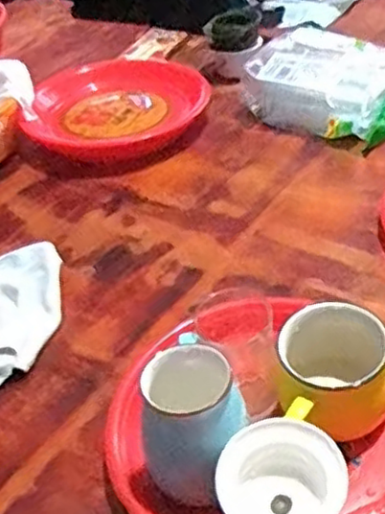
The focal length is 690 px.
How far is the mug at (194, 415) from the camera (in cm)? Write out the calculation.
Opposite edges: (192, 343), (198, 506)
Physical size ≈ 12.1 cm
Size in pixels = sqrt((198 - 192)^2 + (506 - 343)^2) = 163 px
Distance from the camera = focal length * physical size / size in pixels = 690 * 12.1 / 163 = 51.2 cm
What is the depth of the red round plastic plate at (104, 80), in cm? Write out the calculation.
Opposite edges: (32, 102), (209, 102)
Physical size ≈ 24.6 cm
Size in pixels = 209 - 32 = 177 px
Distance from the camera = focal length * physical size / size in pixels = 690 * 24.6 / 177 = 95.9 cm
